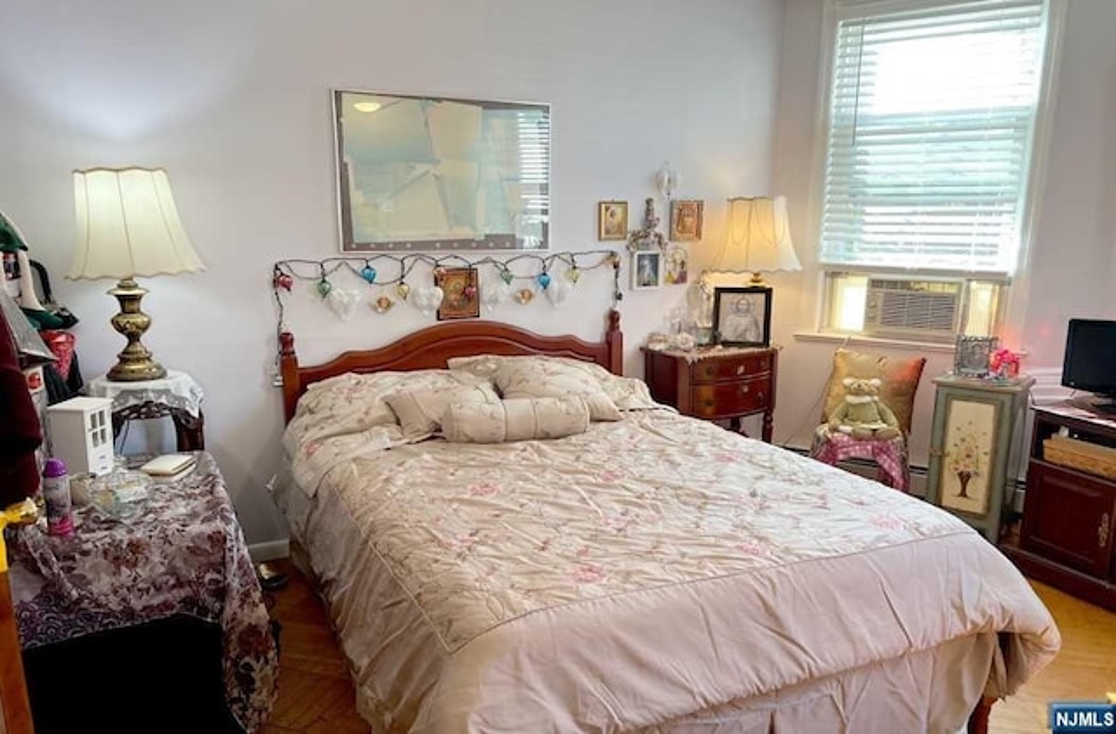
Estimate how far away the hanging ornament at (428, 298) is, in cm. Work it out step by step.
Endpoints: (410, 299), (443, 299)
Actual size: about 14.1 cm
Size in pixels = 443 - 410 = 33 px
Focal length: about 780 px
Depth = focal length * actual size / size in pixels = 780 * 14.1 / 33 = 333.3 cm
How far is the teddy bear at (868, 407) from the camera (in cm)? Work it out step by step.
Endpoints: (826, 424), (899, 424)
Actual size: about 34.3 cm
Size in pixels = 899 - 826 = 73 px
Depth = focal length * actual size / size in pixels = 780 * 34.3 / 73 = 366.5 cm
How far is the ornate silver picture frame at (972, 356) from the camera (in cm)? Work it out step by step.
Endpoints: (954, 348), (997, 348)
Actual size: about 19.3 cm
Size in pixels = 997 - 954 = 43 px
Depth = focal length * actual size / size in pixels = 780 * 19.3 / 43 = 350.1 cm
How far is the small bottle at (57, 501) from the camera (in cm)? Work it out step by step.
Endpoints: (53, 458), (60, 536)
Actual size: about 19.0 cm
Size in pixels = sqrt((60 - 53)^2 + (536 - 458)^2) = 78 px
Depth = focal length * actual size / size in pixels = 780 * 19.0 / 78 = 190.0 cm
